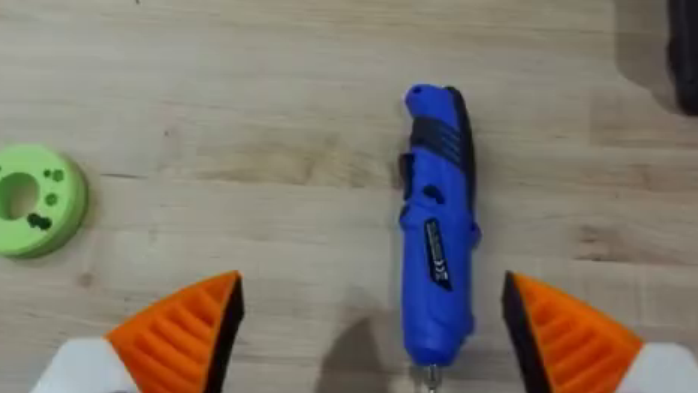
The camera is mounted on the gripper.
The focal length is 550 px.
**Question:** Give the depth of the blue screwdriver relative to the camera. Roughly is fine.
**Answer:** I'd say 386 millimetres.

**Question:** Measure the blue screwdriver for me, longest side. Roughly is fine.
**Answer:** It measures roughly 202 millimetres.

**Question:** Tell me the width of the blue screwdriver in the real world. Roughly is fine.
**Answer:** Just about 51 millimetres.

